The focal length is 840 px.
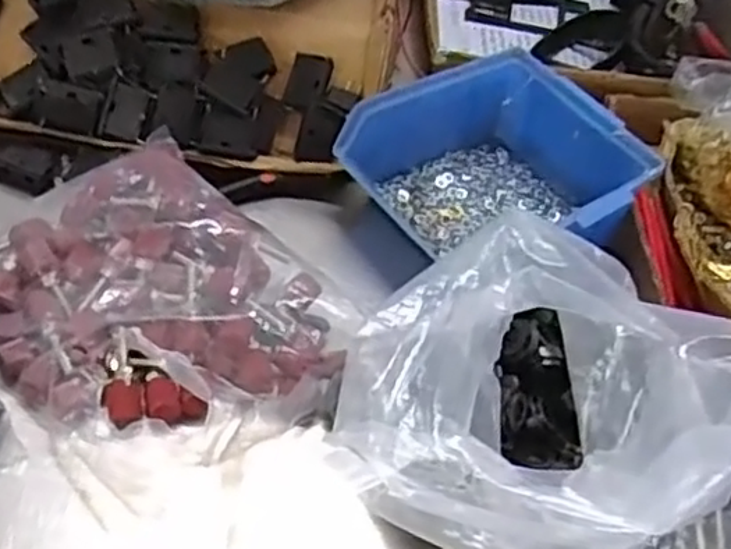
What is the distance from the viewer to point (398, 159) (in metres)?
0.508

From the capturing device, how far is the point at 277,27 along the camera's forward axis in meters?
0.511

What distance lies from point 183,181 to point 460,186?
0.556 ft

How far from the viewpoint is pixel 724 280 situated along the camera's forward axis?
18.89 inches

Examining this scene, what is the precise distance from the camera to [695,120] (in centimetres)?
51.4

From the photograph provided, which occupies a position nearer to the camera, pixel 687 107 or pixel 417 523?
pixel 417 523

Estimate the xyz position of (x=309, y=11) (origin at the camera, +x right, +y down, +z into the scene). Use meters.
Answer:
(-0.035, -0.163, 0.522)

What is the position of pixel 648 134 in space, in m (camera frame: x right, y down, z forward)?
(0.172, -0.086, 0.525)

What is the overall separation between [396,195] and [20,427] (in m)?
0.243

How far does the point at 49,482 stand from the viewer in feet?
1.219

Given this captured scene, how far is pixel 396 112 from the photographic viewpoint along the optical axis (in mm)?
479

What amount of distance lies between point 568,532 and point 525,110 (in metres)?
0.295

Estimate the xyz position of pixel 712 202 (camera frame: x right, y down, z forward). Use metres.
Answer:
(0.198, -0.041, 0.494)

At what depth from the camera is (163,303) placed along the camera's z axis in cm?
40.2

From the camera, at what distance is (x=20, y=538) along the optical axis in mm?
360

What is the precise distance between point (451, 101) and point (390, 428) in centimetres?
27.5

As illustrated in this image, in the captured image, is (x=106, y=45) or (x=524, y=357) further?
(x=106, y=45)

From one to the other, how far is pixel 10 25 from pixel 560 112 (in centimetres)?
33.4

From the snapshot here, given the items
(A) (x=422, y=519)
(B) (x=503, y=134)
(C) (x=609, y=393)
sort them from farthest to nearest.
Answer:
(B) (x=503, y=134)
(C) (x=609, y=393)
(A) (x=422, y=519)

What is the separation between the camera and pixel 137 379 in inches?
15.47

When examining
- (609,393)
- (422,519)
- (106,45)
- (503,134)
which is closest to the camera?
(422,519)

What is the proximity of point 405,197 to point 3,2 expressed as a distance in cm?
27.2

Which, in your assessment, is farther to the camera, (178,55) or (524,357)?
(178,55)
